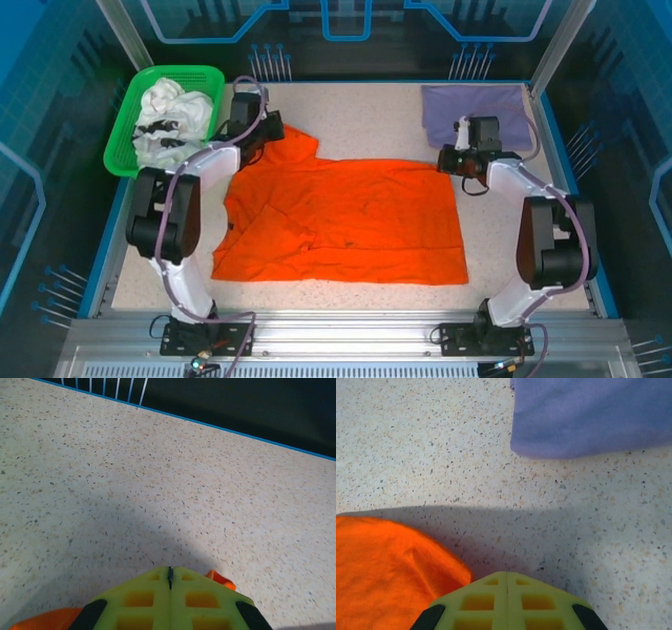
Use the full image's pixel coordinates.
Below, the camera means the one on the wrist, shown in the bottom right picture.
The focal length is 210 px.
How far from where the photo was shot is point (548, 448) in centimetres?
15.6

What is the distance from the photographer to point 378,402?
26.9 centimetres

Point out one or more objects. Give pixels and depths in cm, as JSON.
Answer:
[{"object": "orange shirt", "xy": [383, 567], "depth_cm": 21.5}, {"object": "lavender shirt", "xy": [588, 415], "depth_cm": 15.3}]

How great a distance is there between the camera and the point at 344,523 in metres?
0.24

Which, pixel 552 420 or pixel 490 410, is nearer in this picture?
pixel 552 420

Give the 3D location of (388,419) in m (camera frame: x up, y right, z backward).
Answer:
(0.110, -0.146, -0.257)

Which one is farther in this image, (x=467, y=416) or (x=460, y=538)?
(x=467, y=416)

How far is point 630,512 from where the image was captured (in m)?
0.15

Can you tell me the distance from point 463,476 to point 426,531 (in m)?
0.07

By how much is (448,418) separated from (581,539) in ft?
0.60

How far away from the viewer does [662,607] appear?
136 millimetres

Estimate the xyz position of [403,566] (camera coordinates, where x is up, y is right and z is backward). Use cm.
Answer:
(-6.1, -10.2, -20.7)

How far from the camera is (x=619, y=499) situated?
0.510ft

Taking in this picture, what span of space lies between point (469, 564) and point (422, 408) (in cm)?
18.8

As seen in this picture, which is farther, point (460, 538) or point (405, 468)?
point (405, 468)

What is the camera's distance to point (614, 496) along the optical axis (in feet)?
0.52

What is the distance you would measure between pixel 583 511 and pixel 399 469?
20.3 cm

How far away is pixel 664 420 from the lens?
0.437 feet
